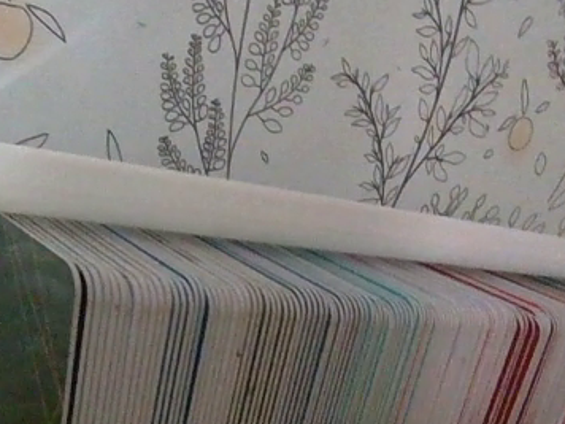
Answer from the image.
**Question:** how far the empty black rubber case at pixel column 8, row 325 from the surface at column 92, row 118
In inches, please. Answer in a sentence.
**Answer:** I'd need a view that shows the empty black rubber case, and this one doesn't.

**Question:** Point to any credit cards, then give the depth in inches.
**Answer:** column 338, row 413, 3.4 in

